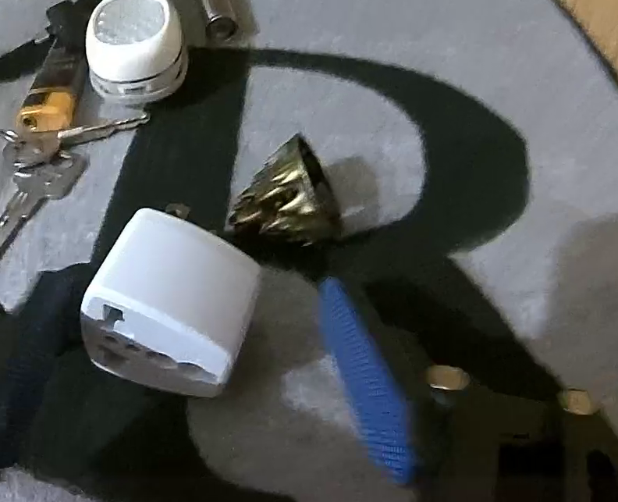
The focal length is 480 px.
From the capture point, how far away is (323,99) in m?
0.19

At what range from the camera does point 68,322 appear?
10.0 cm

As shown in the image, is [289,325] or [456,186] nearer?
[289,325]

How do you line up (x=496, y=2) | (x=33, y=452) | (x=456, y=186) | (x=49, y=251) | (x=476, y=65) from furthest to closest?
1. (x=496, y=2)
2. (x=476, y=65)
3. (x=456, y=186)
4. (x=49, y=251)
5. (x=33, y=452)

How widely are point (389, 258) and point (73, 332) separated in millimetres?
95

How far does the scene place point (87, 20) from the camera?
7.62 inches

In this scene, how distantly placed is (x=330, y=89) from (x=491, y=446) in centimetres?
15.8

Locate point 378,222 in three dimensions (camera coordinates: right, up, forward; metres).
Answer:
(0.023, 0.009, 0.159)

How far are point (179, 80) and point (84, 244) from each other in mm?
77

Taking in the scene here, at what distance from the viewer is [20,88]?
7.09 inches

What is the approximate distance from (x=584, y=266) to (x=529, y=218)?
0.03m

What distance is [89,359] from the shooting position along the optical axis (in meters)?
0.12

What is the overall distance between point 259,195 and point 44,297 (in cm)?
7.0

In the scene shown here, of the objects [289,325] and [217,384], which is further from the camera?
[289,325]

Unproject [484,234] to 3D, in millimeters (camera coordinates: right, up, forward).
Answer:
(61, 4, 159)

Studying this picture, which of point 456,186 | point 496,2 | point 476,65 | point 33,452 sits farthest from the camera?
point 496,2

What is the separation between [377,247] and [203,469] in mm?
84

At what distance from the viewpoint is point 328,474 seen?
0.384ft

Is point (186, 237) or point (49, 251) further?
point (49, 251)

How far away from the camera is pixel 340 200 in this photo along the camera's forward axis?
0.535 ft

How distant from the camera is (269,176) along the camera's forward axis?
0.14m

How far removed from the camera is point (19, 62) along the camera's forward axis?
190 millimetres

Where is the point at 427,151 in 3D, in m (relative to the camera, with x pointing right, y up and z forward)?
(0.046, 0.036, 0.177)
